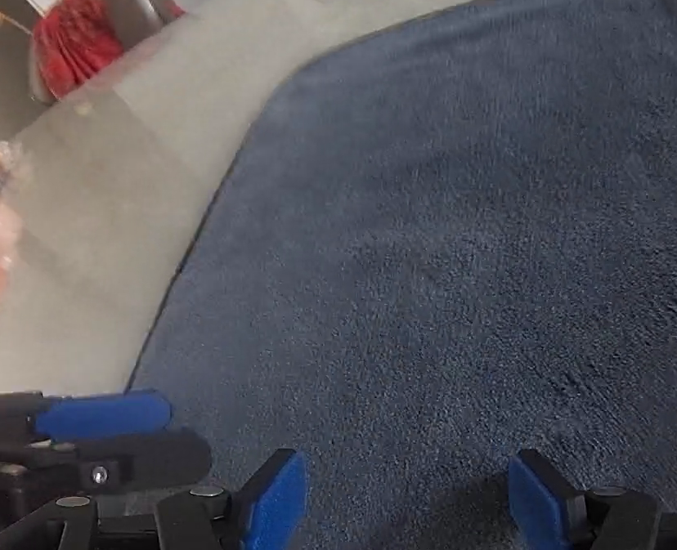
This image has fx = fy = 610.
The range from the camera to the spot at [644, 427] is 14.9 cm.
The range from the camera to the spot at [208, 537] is 8.2 cm.
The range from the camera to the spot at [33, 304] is 47.4 cm.
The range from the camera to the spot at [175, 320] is 31.4 cm.
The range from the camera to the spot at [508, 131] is 25.1 cm.
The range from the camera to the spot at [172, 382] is 28.3 cm.
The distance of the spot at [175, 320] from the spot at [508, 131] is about 19.0 cm.
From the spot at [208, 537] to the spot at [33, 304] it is 45.9 cm.
